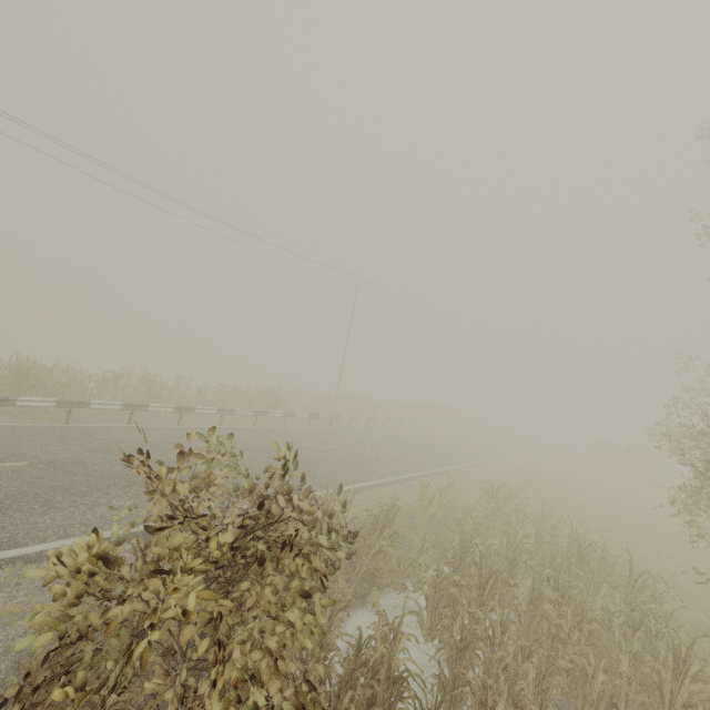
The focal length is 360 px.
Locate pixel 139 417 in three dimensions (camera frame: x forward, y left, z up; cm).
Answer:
(1562, 950, -276)

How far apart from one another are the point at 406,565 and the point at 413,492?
632 centimetres

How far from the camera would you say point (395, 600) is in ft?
26.5

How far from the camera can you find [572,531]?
10.4 meters

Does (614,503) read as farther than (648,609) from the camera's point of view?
Yes

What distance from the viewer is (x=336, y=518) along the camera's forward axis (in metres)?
4.49

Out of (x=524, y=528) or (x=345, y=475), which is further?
(x=345, y=475)

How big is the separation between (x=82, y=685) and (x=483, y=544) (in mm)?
8271

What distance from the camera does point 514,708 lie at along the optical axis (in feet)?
15.1

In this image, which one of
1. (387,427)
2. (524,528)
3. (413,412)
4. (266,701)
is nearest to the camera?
(266,701)

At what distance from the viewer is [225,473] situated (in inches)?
151

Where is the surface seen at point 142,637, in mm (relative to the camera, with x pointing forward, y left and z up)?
(3564, 2133, -2835)

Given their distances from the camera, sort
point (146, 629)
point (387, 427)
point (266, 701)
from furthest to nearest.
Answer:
point (387, 427), point (266, 701), point (146, 629)

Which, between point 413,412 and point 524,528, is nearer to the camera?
point 524,528

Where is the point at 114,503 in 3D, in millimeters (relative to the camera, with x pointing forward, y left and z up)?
(8172, 5529, -3409)

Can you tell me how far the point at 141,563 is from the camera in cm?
364

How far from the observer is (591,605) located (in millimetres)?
7957

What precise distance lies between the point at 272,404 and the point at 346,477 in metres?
9.58

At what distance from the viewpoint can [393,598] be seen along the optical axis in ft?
26.7

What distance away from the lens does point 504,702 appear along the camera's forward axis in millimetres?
4512

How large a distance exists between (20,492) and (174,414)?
948 cm
